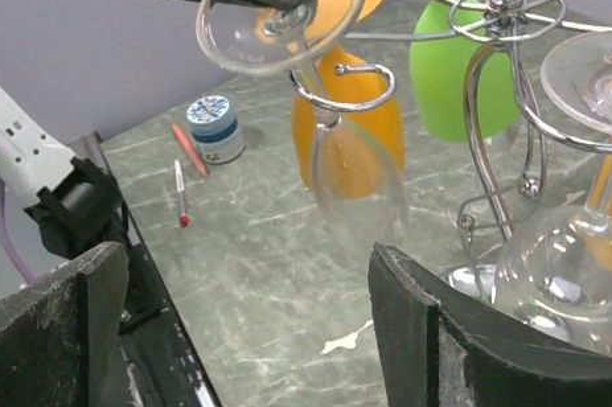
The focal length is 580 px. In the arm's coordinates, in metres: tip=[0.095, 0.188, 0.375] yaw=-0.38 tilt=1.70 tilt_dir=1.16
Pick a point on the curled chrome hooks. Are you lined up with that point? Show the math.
Curled chrome hooks: at (343, 87)
Where the gripper would land, going straight down: below the picture
Gap right in the picture ≈ 0.031 m
Gap up in the picture ≈ 0.128 m
Picture right, in the arm's axes = (cos(yaw), sin(yaw)) = (cos(-0.38), sin(-0.38)) = (0.929, -0.371)
Picture up, in the arm's axes = (-sin(yaw), cos(yaw)) = (0.371, 0.929)
Move = gap right × picture right + gap up × picture up = 0.031 × (0.929, -0.371) + 0.128 × (0.371, 0.929) = (0.076, 0.107) m
New position = tip + move = (0.095, 0.188) + (0.076, 0.107) = (0.171, 0.295) m
Distance to move = √(0.076² + 0.107²) = 0.131 m
Lined up (within 0.02 m)? 0.131 ≥ 0.02, so no
